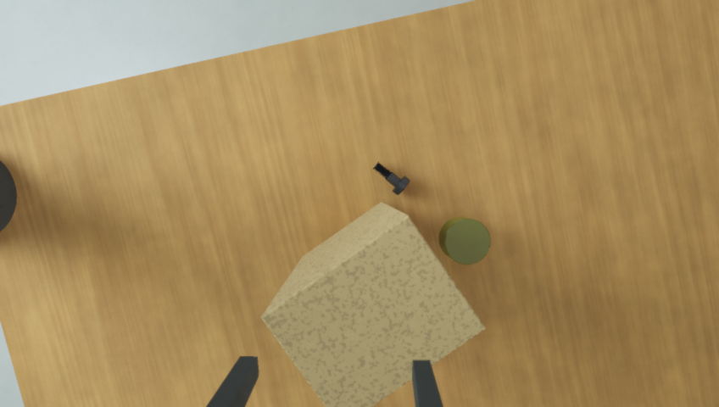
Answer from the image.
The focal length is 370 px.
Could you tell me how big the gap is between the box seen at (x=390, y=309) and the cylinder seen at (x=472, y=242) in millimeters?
22
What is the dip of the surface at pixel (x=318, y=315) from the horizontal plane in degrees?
0
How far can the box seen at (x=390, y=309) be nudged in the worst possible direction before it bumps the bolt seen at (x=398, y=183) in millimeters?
14
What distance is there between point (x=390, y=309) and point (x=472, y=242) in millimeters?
171
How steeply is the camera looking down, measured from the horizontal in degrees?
87
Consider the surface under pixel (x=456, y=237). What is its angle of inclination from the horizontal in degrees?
0
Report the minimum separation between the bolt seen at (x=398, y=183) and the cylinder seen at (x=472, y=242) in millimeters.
54
